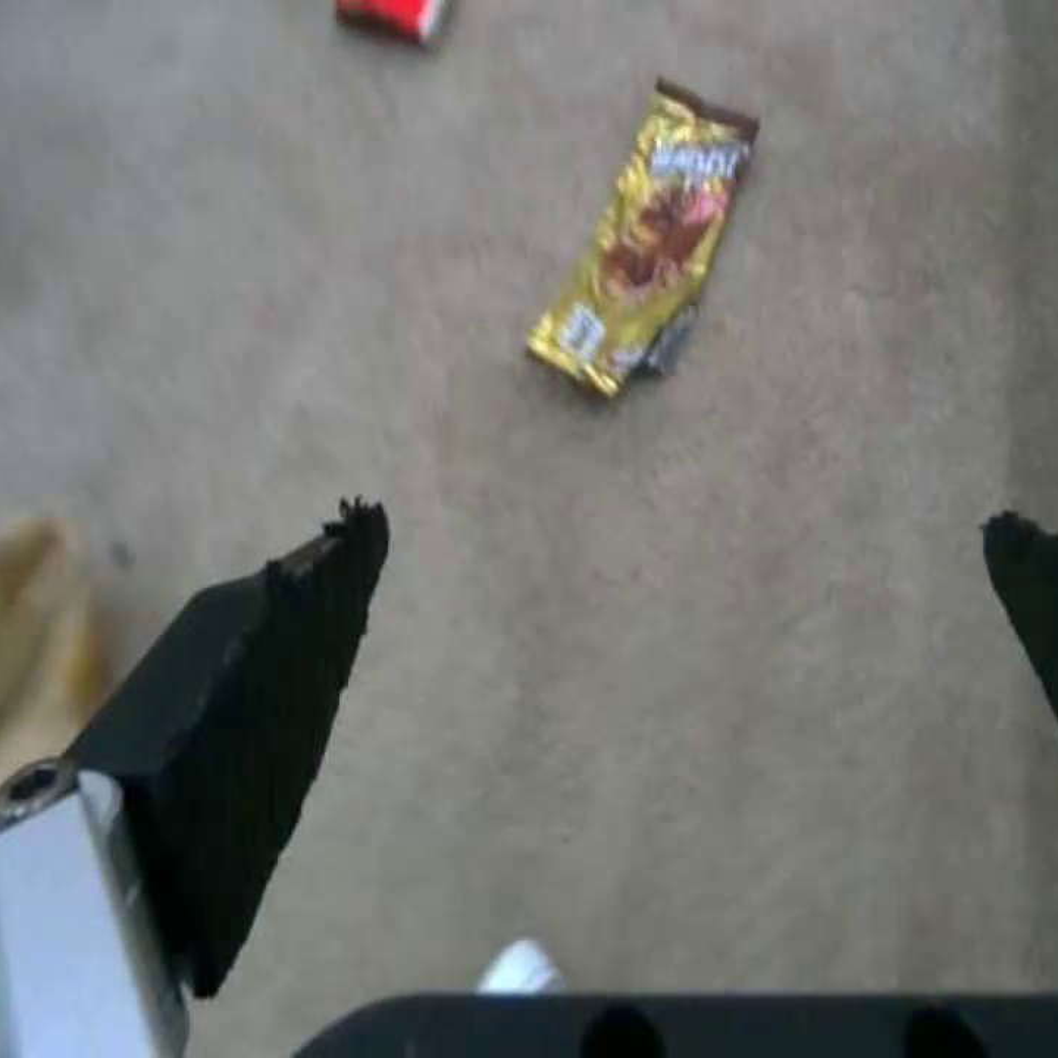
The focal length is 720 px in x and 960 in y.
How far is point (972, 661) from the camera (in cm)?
33.3
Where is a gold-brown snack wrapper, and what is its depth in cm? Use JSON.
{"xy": [645, 241], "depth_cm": 44.4}
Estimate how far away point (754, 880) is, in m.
0.298
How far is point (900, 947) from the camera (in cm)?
28.6
